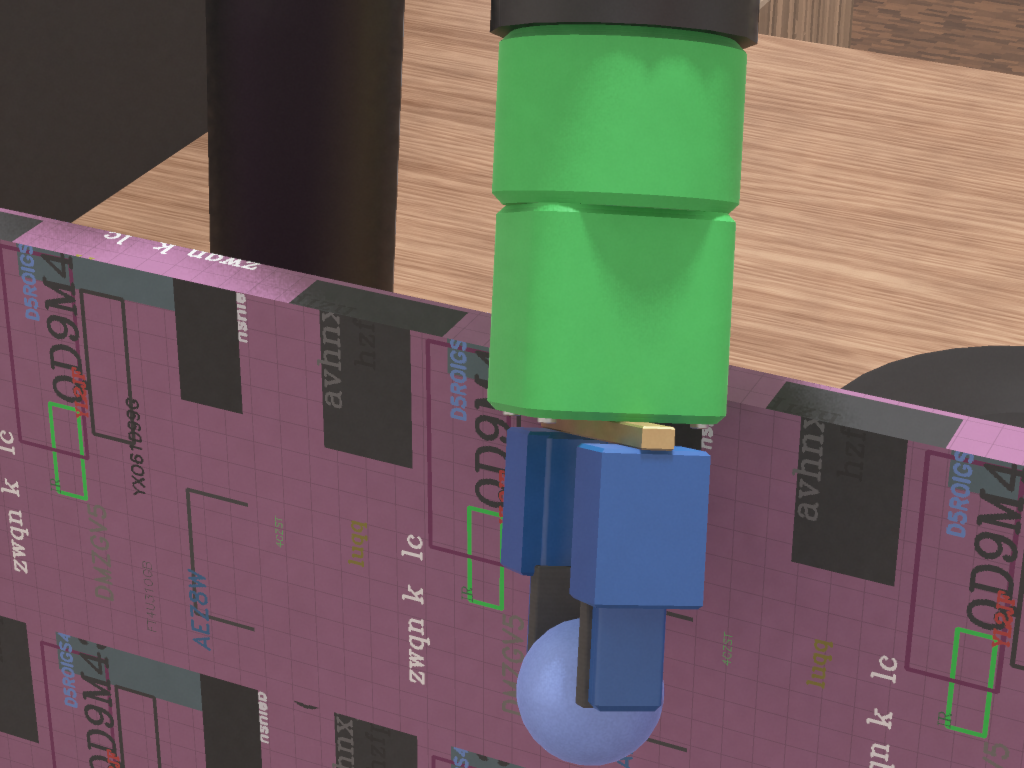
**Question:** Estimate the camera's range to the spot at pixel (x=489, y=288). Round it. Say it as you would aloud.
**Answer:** one hundred fifty centimetres

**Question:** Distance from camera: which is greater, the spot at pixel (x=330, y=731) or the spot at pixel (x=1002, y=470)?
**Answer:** the spot at pixel (x=330, y=731)

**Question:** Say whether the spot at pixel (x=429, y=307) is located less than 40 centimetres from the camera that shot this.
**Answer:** no

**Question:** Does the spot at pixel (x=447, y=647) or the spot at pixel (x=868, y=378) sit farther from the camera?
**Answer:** the spot at pixel (x=868, y=378)

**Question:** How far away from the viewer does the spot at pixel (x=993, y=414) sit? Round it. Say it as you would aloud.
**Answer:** one hundred thirty-five centimetres

